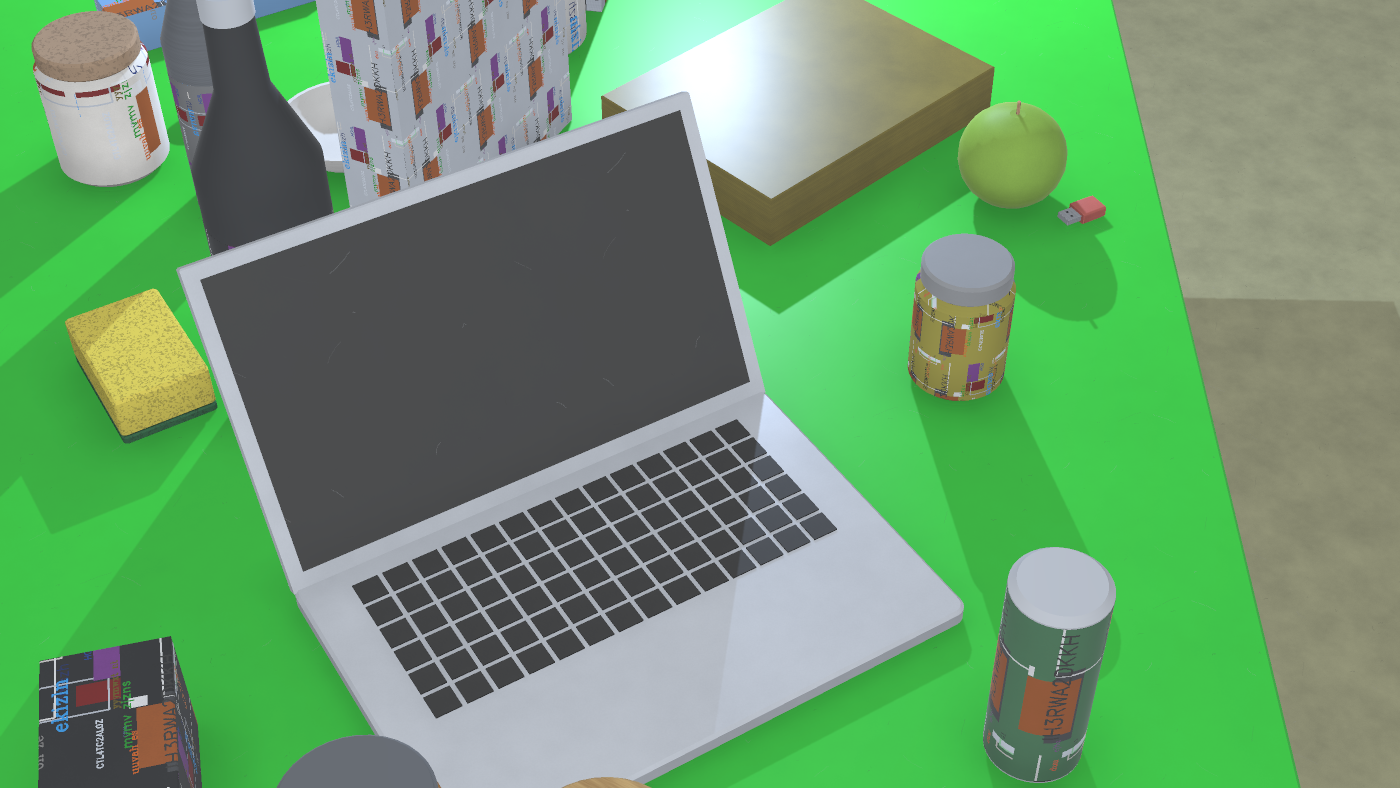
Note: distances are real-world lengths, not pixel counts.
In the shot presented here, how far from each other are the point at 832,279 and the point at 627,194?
22.2 cm

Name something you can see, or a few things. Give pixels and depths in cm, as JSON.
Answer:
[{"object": "sponge", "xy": [141, 365], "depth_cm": 118.6}, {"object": "jar", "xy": [100, 98], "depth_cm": 132.8}]

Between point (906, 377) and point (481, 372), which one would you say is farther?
point (906, 377)

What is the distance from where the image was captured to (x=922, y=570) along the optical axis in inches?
42.84

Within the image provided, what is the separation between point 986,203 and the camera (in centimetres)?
136.5

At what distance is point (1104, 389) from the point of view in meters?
1.218

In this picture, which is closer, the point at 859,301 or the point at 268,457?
the point at 268,457

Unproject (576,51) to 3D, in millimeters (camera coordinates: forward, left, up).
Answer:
(1516, 100, 277)

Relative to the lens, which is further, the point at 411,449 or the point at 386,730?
the point at 411,449

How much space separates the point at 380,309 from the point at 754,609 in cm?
27.4

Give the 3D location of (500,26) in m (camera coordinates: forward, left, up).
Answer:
(1.299, 0.138, 0.255)

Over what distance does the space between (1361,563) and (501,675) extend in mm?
1458

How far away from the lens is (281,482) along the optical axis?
41.84 inches

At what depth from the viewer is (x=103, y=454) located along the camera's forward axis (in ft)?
3.869

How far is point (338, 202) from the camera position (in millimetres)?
1370

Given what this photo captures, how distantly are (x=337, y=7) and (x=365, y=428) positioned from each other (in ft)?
0.930

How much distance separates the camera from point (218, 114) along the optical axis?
1.052 meters

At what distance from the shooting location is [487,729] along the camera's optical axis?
100.6 centimetres
